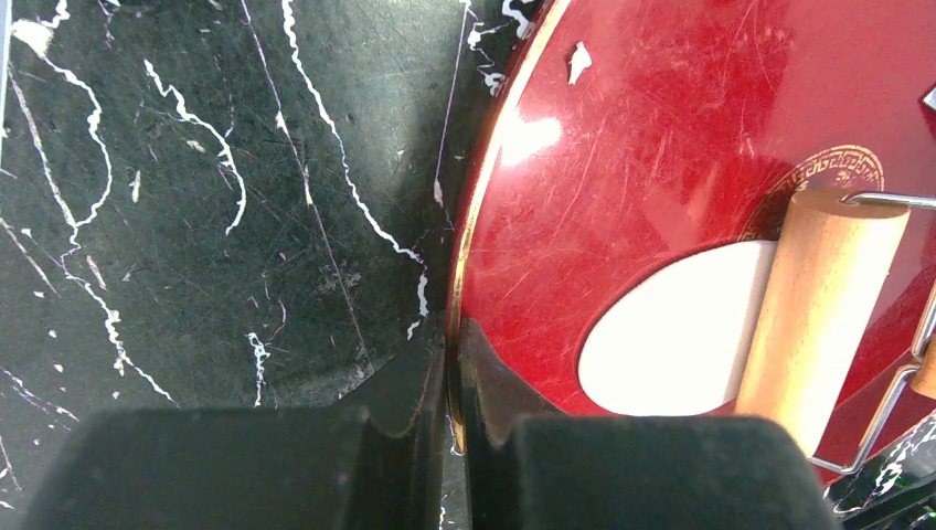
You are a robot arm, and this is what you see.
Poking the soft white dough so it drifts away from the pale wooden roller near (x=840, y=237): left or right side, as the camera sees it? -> right
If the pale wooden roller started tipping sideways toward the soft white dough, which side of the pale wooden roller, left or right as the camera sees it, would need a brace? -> left
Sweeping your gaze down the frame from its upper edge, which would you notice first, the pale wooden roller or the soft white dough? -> the pale wooden roller
